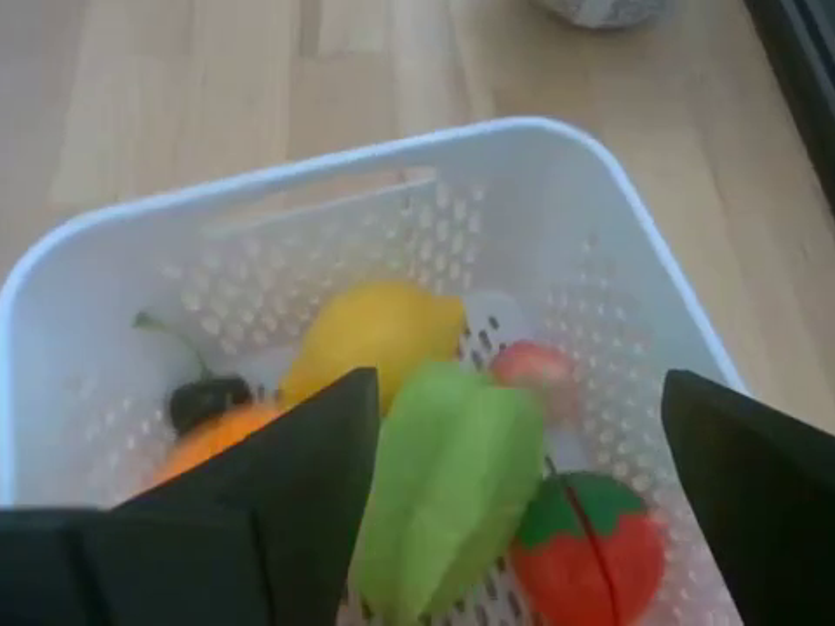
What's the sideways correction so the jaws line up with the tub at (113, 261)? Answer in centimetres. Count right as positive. -9.4
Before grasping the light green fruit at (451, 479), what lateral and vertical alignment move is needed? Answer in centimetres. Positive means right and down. [-1.2, 3.8]
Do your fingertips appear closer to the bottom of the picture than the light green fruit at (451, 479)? no
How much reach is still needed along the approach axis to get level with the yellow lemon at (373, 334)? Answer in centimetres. 5.8
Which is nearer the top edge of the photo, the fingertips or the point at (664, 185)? the point at (664, 185)
